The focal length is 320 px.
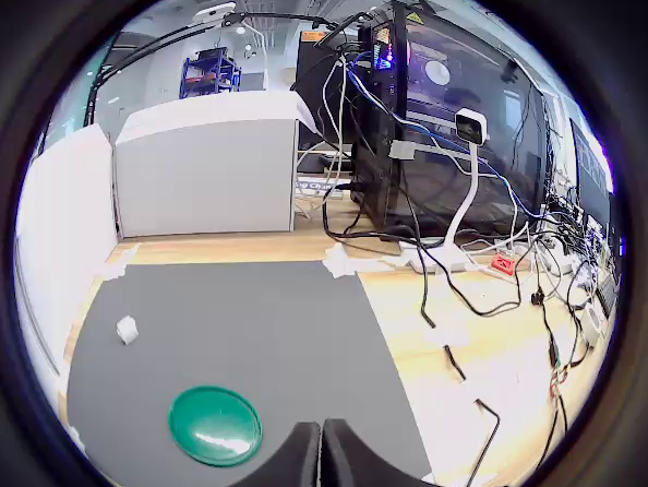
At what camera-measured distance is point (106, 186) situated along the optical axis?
380 mm

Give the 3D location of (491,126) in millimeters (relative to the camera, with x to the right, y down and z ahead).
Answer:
(326, -235, 447)

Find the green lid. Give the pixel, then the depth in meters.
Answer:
(215,425), 0.193 meters

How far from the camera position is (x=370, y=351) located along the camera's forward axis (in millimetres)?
294

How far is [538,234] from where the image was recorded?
524 millimetres

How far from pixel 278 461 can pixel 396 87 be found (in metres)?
0.473

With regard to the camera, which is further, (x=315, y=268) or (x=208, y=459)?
(x=315, y=268)

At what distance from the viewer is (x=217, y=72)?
2914 mm

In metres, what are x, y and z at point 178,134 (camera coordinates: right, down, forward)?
(-0.225, -0.175, 0.397)

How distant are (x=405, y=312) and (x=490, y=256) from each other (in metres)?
0.272

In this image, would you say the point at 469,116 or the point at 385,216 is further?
the point at 385,216

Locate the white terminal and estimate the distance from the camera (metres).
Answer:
(128, 331), 0.257 metres

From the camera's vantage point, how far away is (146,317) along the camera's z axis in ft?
0.990

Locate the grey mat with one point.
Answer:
[270,327]

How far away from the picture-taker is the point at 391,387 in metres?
0.251

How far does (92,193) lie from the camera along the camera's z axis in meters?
0.328

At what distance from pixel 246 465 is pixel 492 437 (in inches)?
8.86

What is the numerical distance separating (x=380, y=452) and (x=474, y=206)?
19.14 inches

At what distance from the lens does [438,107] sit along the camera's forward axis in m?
0.423

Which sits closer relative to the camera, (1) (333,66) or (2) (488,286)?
(2) (488,286)
